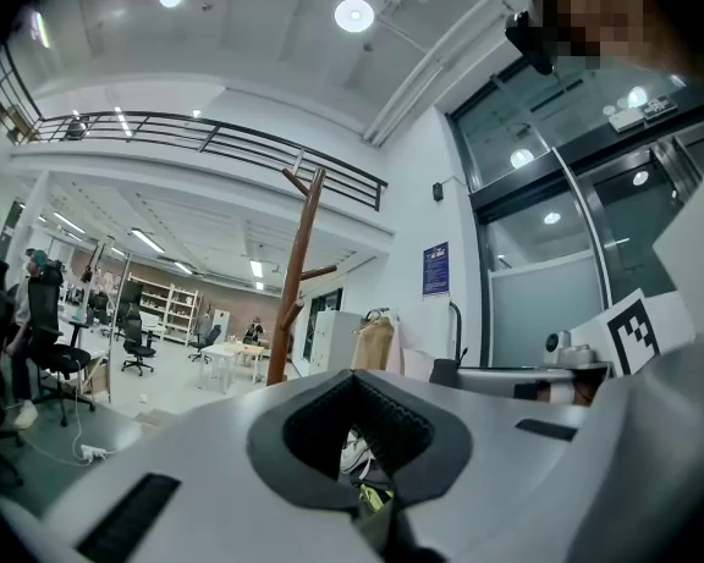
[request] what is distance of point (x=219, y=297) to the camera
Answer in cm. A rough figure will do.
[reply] It's 567cm away.
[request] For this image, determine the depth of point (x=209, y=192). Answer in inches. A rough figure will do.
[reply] It's roughly 61in from the lens.
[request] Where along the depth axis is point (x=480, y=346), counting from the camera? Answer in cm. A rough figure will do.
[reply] Looks like 129cm.
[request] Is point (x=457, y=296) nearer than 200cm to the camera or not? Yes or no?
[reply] Yes.
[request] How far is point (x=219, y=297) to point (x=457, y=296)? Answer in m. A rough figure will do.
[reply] Around 7.01m.
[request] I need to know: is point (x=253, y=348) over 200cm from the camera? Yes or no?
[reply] Yes.
